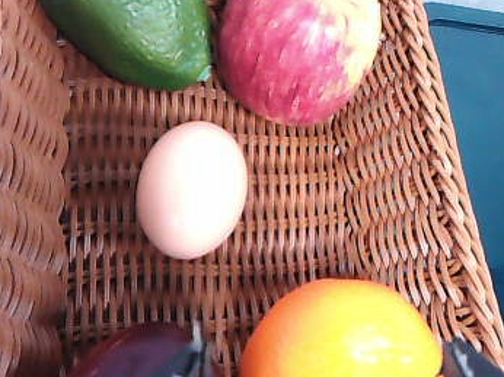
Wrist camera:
Q: Exceeds 90 millimetres in width: the egg? Reply YES or NO.
A: NO
Q: The basket and the red apple: which is further from the camera?
A: The red apple
Q: How far from the red apple near column 296, row 34 is the egg near column 193, row 188?
A: About 76 millimetres
Q: From this vantage point, how far off is the egg?
A: About 255 millimetres
